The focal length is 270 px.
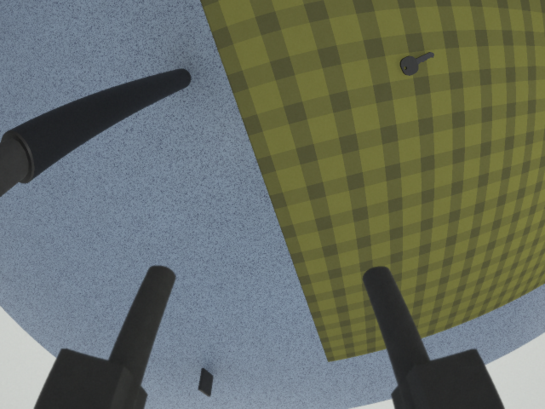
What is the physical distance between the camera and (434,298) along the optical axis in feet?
1.496

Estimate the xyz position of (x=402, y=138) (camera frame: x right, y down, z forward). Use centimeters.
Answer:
(15.4, -7.8, 29.4)

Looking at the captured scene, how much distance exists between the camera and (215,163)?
4.041 ft

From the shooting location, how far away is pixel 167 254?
1538 mm

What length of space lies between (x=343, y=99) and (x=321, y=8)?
0.101 meters

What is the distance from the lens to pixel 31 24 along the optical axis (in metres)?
0.786

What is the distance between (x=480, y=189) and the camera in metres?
0.327

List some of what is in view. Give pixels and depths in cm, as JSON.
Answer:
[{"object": "key", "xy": [413, 63], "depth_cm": 24.3}]

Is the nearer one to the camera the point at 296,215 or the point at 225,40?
the point at 225,40

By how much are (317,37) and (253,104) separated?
0.324 feet

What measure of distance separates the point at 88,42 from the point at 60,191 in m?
0.896

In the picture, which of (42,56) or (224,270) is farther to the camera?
(224,270)

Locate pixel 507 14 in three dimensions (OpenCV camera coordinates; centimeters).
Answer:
(29.6, -23.9, 19.3)

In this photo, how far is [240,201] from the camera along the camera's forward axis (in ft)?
4.394

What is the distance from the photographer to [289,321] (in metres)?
1.876

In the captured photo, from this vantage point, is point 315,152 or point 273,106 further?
point 315,152

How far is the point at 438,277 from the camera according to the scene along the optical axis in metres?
0.422

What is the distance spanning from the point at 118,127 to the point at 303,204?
1.160m
